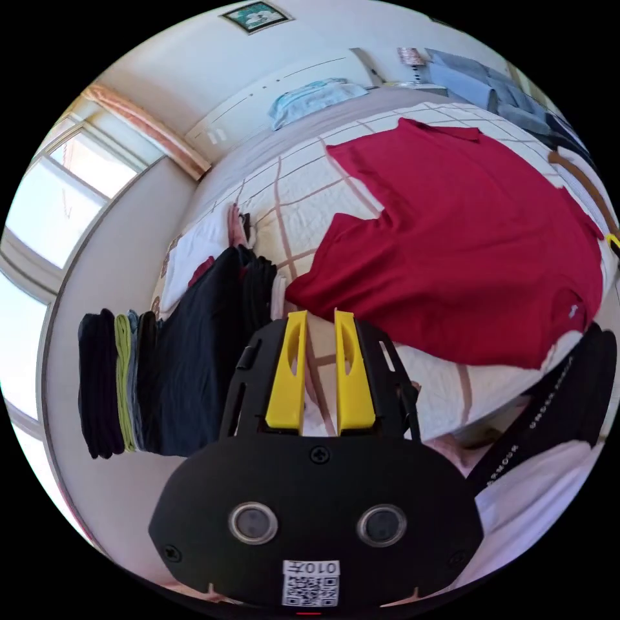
From where this photo was taken, how far away is the point at (199,315)?
Options: 11.4 inches | 18.0 inches | 7.2 inches | 4.5 inches
Answer: 7.2 inches
What's the distance from my viewpoint to the point at (171,289)?
Options: 14.3 inches | 98.0 inches | 51.6 inches | 27.2 inches
Answer: 14.3 inches
How far is the point at (292,289) from me, looking through this camera?
Options: 6.9 inches | 10.6 inches
Answer: 10.6 inches
What's the camera's distance to the point at (219,372)?
Options: 5.2 inches | 7.5 inches
Answer: 5.2 inches
Tell me how far it is between the point at (292,289) and the point at (171,289).
Options: 7.9 inches | 13.0 inches
Answer: 13.0 inches
What depth does the camera see the point at (243,303) at?
Options: 4.8 inches | 1.7 inches | 8.0 inches | 2.8 inches
Answer: 8.0 inches
How far does the point at (199,315) sit from the point at (243,303)?
Options: 2.1 inches | 7.8 inches | 4.0 inches | 14.9 inches
Answer: 2.1 inches
Taking the point at (247,231) as the reference, how far behind it is the point at (229,187) in depth?
Options: 2.4 inches | 7.0 inches | 4.1 inches | 12.0 inches
Answer: 12.0 inches
